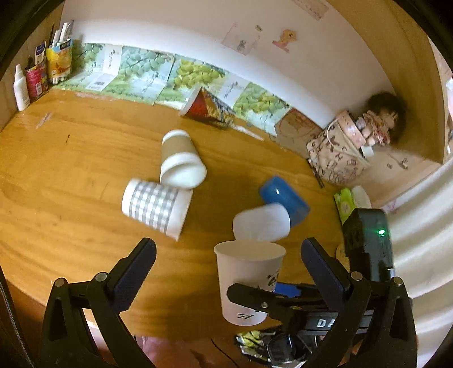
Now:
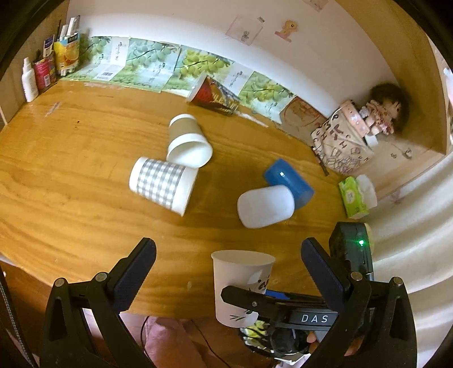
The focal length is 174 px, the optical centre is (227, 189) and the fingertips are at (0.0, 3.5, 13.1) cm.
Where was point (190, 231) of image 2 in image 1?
[185, 253]
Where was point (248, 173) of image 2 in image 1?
[243, 190]
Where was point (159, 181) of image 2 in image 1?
[152, 206]
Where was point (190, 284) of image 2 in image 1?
[186, 305]
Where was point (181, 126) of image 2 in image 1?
[174, 144]
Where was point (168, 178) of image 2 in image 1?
[162, 202]
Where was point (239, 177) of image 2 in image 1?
[234, 195]
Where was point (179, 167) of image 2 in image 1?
[172, 190]
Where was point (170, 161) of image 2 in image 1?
[164, 182]
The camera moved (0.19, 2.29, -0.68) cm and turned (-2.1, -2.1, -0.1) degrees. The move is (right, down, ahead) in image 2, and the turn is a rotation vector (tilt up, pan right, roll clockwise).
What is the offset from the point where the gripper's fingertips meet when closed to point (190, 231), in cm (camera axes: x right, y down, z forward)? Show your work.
In image 1: (185, 253)
Lens distortion: too large to triangulate
Depth: about 25.4 cm
Right of the camera: about -5.5 cm
Down from the camera: about 6.3 cm
Offset = (right, down, depth) - fingertips = (-5.5, 6.3, 25.4) - (0.0, 3.5, 13.1) = (-5.5, 2.8, 12.3) cm
Is that point where the fingertips would close? no
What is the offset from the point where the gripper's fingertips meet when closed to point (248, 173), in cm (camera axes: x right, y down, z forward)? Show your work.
In image 1: (243, 190)
Lens distortion: small
With the camera's turn undone = (243, 190) rotated by (2.1, 2.1, 0.1) degrees = (249, 184)
Disparity in y = 184 - 173 = 11 px
Pixels from centre = 184 - 189 = -5 px
Depth = (focal length * move down - pixels from centre * move ahead) / disparity = (174 * 2.29 - (-5) * (-0.68)) / 11 = (398.46 - 3.4) / 11 = 395.06 / 11 = 35.9 cm
Right of the camera: about 4.5 cm
Down from the camera: about -3.4 cm
Offset = (right, down, depth) - fingertips = (4.5, -3.4, 35.9) - (0.0, 3.5, 13.1) = (4.5, -6.9, 22.8) cm
Is that point where the fingertips would close? no
